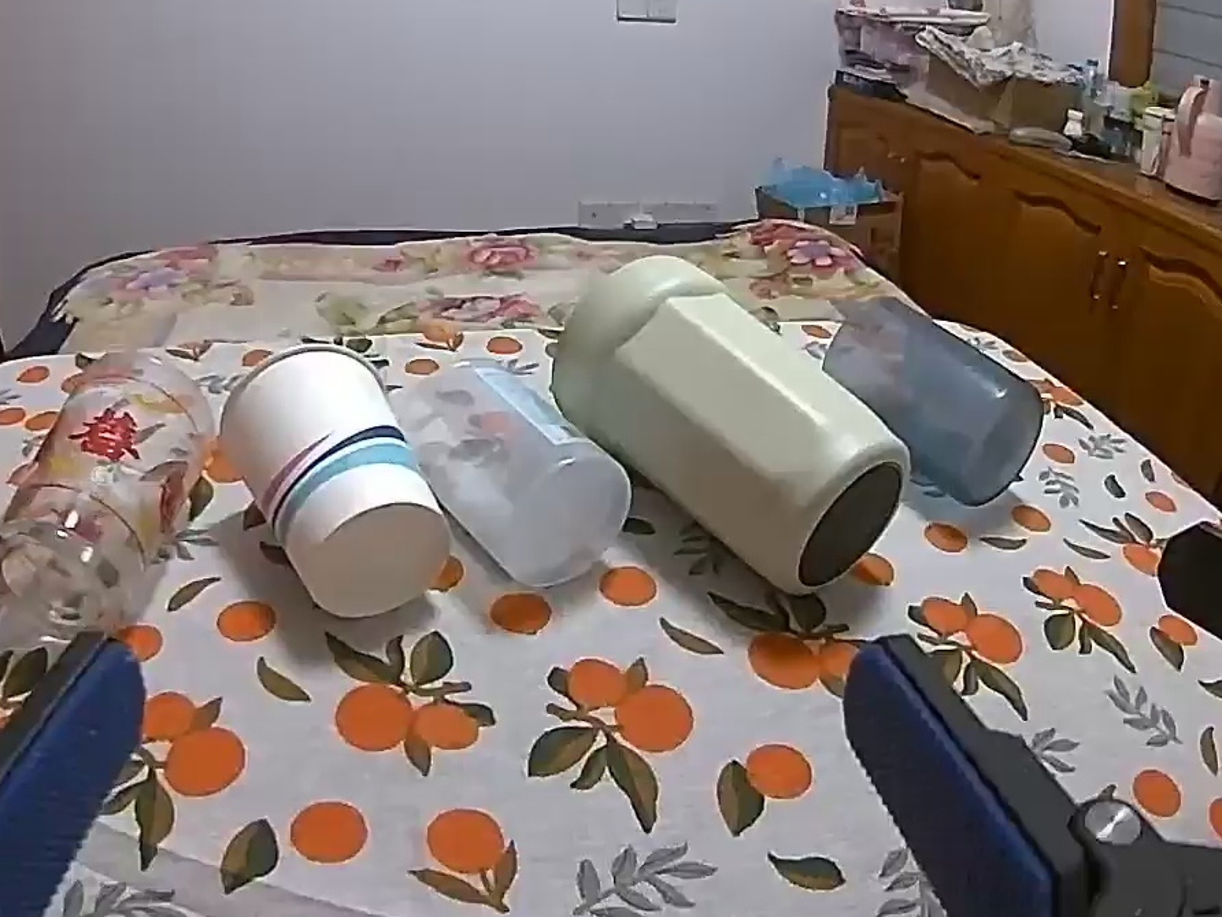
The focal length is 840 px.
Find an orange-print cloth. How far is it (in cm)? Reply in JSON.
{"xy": [485, 914], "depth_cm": 18.5}
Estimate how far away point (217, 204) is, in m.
2.181
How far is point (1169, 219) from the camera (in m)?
1.147
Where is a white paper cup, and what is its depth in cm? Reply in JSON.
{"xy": [310, 432], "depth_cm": 28.4}
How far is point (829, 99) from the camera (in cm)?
229.2
